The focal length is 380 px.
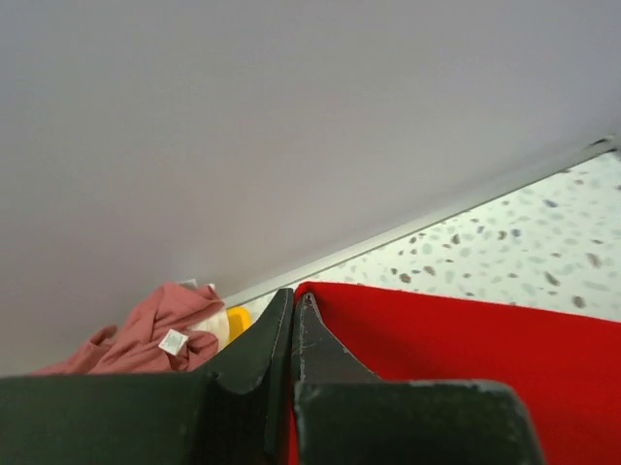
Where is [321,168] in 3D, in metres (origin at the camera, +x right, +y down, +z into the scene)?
(0.006, -0.089, 0.501)

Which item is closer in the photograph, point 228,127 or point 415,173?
point 228,127

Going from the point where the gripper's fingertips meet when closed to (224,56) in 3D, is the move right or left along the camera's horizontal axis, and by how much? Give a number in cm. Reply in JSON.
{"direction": "left", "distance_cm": 7.9}

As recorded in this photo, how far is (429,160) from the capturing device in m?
0.568

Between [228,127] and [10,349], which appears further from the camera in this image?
[10,349]

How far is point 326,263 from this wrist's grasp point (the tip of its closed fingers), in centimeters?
48.3

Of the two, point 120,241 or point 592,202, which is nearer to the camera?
point 120,241

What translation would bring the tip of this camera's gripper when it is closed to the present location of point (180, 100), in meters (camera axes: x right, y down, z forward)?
(-0.125, -0.158, 0.222)

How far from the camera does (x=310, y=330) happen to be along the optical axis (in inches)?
3.91

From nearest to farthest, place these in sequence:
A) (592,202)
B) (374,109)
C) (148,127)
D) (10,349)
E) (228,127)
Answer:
(148,127), (228,127), (374,109), (10,349), (592,202)

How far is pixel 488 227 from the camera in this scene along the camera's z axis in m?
0.622

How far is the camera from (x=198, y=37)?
1.099 ft

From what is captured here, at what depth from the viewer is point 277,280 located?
628 millimetres

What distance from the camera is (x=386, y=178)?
1.853 feet

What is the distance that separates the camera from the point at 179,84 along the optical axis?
0.358m

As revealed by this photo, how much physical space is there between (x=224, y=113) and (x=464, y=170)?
0.408 meters

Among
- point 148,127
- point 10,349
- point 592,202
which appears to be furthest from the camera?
point 592,202

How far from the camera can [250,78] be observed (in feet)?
1.249

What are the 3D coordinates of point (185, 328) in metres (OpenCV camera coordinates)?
(-0.171, 0.122, 0.491)

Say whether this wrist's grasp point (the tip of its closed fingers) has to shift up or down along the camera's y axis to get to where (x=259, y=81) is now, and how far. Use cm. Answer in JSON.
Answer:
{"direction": "up", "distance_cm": 18.2}

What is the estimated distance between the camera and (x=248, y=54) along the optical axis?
0.362 meters

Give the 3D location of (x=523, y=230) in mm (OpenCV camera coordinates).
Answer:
(334, -9, 608)

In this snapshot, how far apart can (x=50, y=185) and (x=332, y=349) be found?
0.412 meters

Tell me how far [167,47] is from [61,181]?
0.587ft

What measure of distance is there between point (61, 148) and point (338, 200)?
34.2 cm

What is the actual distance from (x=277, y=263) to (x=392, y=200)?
0.692ft

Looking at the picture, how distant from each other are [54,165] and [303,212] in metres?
0.302
